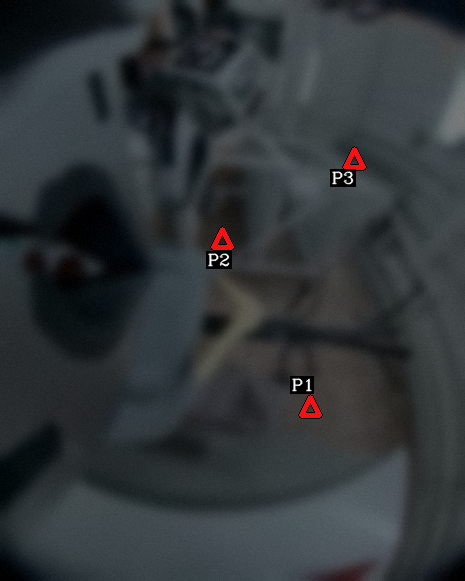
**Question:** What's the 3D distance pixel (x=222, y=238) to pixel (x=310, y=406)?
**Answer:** 120.6 centimetres

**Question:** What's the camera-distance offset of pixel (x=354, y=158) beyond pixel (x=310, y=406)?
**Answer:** 49.9 centimetres

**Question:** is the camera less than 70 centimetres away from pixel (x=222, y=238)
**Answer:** nope

